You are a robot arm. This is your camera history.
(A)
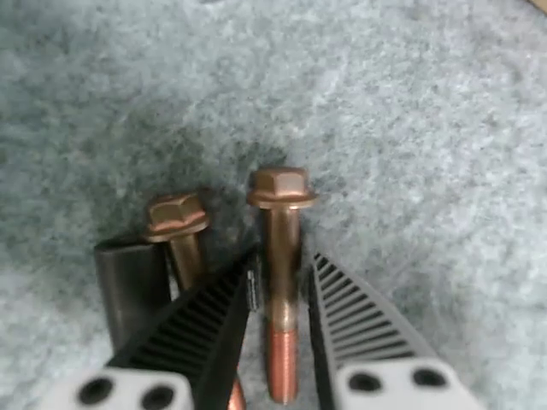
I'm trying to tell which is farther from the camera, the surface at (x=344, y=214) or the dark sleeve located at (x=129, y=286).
The surface at (x=344, y=214)

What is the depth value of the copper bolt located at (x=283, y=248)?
Approximately 4.2 in

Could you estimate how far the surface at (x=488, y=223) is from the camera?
Approximately 5.0 in

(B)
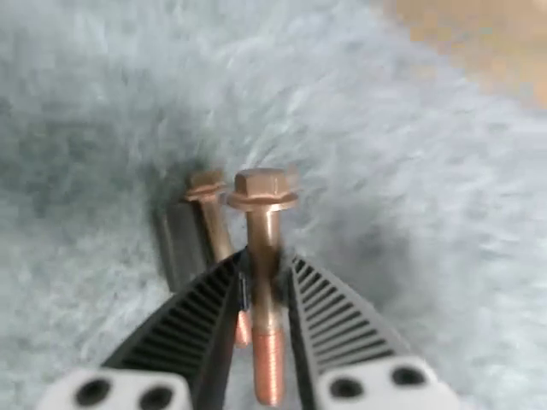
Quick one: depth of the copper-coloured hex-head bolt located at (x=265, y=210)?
Approximately 3.9 in

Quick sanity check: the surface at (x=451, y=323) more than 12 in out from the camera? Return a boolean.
False

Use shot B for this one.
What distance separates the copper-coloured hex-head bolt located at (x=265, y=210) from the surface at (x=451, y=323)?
Approximately 5.4 in

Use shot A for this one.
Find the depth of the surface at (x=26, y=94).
Approximately 3.9 in

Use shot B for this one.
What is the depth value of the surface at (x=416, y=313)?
Approximately 7.2 in

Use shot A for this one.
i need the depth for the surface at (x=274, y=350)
Approximately 4.5 in

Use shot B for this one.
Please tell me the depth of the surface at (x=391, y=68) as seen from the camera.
Approximately 7.1 in

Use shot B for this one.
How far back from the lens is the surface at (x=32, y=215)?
Approximately 5.7 in

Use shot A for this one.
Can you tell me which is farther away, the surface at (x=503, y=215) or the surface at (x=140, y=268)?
The surface at (x=503, y=215)

